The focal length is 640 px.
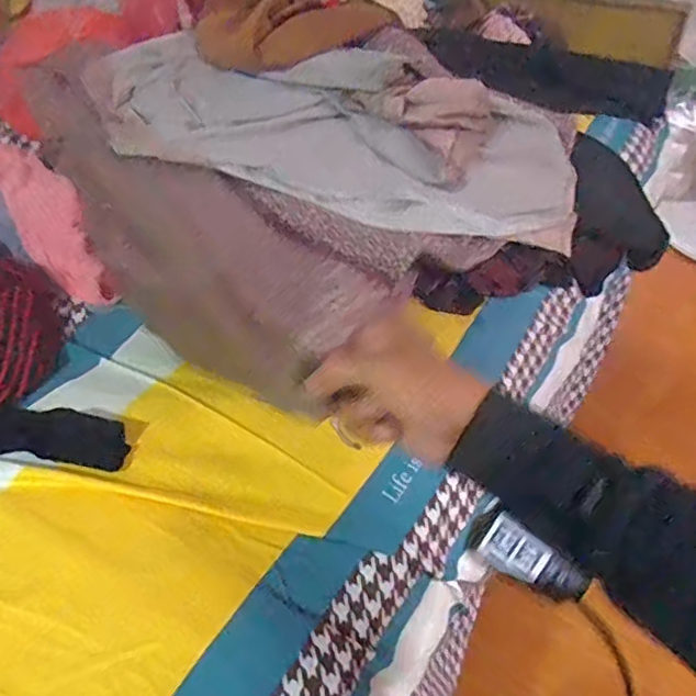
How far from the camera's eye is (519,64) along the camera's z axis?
0.92 meters

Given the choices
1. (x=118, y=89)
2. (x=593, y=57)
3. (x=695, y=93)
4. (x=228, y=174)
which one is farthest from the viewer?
(x=695, y=93)

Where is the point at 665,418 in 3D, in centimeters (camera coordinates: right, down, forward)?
(72.1, 16.1, 144.5)

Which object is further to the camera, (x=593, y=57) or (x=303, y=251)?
(x=593, y=57)

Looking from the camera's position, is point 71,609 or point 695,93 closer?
point 71,609

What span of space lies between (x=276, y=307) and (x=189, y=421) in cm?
19.4

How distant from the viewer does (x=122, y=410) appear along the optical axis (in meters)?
0.63

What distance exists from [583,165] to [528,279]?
0.812 ft

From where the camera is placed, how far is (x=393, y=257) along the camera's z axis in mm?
644

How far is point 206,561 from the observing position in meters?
0.53

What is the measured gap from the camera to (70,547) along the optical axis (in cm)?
52.4

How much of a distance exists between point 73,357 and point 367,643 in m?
0.42

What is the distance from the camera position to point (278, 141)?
2.470 ft

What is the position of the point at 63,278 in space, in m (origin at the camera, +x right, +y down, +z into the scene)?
(-0.333, -0.081, 0.744)

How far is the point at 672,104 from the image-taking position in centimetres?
151.0

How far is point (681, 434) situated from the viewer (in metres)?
1.43

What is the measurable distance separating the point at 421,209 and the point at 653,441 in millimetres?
1036

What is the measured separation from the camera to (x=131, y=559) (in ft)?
1.71

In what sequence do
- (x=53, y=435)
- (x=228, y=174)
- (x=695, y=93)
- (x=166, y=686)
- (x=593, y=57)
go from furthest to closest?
(x=695, y=93), (x=593, y=57), (x=228, y=174), (x=53, y=435), (x=166, y=686)

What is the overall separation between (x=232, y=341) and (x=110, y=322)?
1.017 ft

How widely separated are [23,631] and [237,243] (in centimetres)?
35.6

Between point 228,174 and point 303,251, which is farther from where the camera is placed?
point 228,174

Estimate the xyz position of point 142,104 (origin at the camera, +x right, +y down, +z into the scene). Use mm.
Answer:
(-254, -300, 786)
